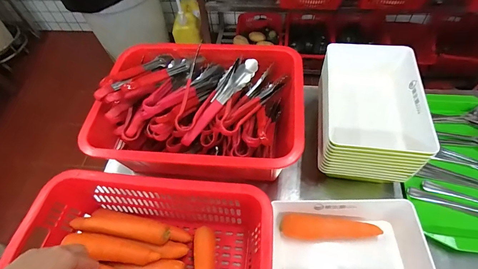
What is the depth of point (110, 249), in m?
0.496
